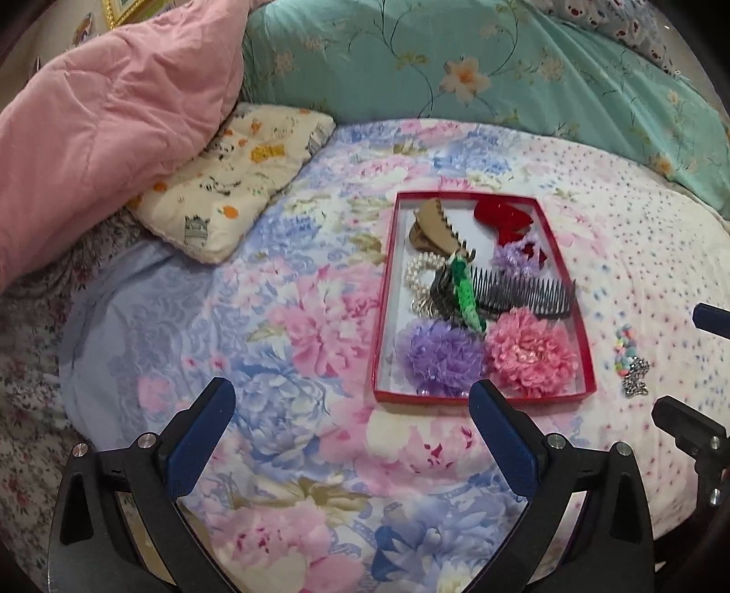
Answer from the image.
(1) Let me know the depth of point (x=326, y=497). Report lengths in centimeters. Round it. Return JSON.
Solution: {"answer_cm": 19}
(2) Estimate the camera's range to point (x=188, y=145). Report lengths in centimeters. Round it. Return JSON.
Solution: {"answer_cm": 36}
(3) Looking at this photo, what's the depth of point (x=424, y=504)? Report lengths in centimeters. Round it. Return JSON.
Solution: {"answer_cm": 18}
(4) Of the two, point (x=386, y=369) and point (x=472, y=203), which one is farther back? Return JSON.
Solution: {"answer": "point (x=472, y=203)"}
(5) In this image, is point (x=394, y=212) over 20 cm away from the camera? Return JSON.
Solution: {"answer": true}
